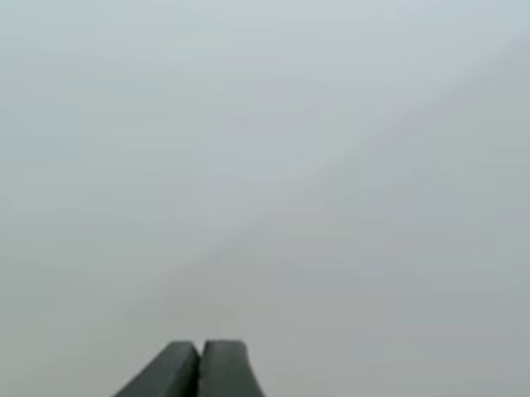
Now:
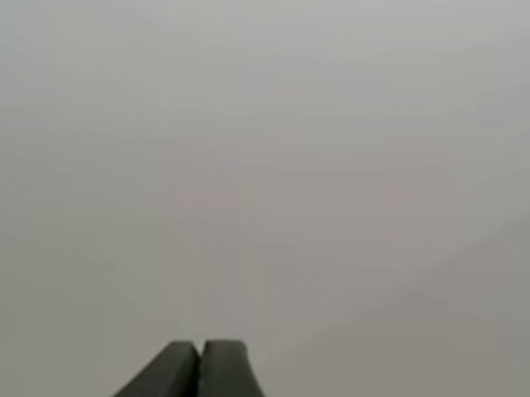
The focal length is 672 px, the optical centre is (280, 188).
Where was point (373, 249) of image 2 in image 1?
[374, 63]
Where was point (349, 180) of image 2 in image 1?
[352, 2]
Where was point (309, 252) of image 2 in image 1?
[320, 66]
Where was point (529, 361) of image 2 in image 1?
[513, 163]
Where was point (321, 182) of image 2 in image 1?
[329, 4]
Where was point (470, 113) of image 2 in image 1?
out of view
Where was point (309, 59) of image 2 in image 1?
out of view
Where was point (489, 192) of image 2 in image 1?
[471, 12]
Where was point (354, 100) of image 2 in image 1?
out of view
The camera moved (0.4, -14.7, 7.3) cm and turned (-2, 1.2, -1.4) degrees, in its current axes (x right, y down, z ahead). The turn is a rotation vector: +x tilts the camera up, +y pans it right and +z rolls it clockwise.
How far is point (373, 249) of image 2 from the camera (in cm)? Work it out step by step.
Match in image 1: (374, 63)
Lens distortion: small
With the camera's turn undone = (374, 63) rotated by (2, -1.2, 1.4) degrees = (364, 41)
Disparity in y = 41 - 249 = -208 px
Pixels from centre = 41 - 188 = -147 px
Depth = (focal length * move down - pixels from centre * move ahead) / disparity = (672 * (-14.7) - (-147) * 7.3) / (-208) = (-9878.4 - (-1073.1)) / (-208) = -8805.3 / (-208) = 42.3 cm
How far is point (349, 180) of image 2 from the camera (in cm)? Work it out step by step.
Match in image 1: (352, 2)
Lens distortion: small
With the camera's turn undone = (352, 2) rotated by (2, -1.2, 1.4) degrees = (343, -21)
Disparity in y = -21 - 180 = -201 px
Pixels from centre = -21 - 188 = -209 px
Depth = (focal length * move down - pixels from centre * move ahead) / disparity = (672 * (-14.7) - (-209) * 7.3) / (-201) = (-9878.4 - (-1525.7)) / (-201) = -8352.7 / (-201) = 41.6 cm
